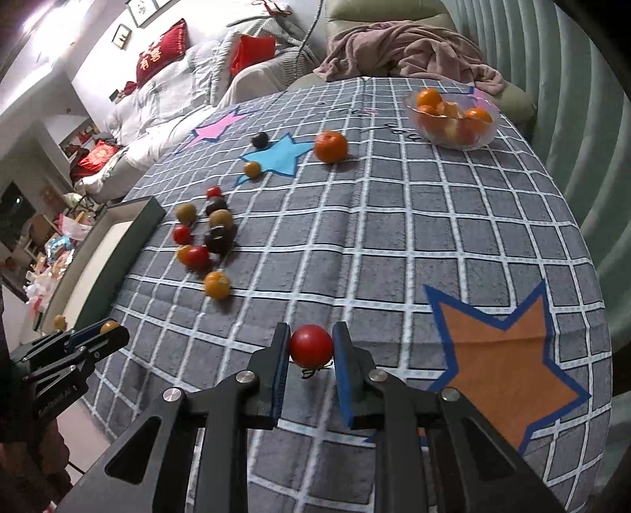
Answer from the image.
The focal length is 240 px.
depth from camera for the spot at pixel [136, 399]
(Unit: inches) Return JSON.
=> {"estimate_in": 6}
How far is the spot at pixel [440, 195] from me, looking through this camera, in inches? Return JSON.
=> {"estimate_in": 8}
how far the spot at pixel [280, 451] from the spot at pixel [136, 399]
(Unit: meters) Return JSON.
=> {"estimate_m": 0.14}
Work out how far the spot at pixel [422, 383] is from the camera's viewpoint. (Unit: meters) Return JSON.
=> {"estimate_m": 0.12}
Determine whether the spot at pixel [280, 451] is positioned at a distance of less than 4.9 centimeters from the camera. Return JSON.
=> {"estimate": false}
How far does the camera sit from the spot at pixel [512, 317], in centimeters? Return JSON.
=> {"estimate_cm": 12}
